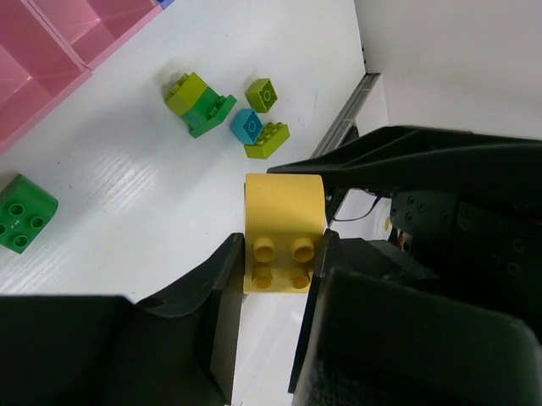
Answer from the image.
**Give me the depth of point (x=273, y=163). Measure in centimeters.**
50.2 cm

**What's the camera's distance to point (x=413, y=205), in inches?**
7.3 in

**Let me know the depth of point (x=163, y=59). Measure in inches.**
12.7 in

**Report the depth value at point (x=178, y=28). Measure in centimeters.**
33.2 cm

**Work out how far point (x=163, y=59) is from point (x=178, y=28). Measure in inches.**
1.5 in

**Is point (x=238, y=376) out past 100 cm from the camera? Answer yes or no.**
no

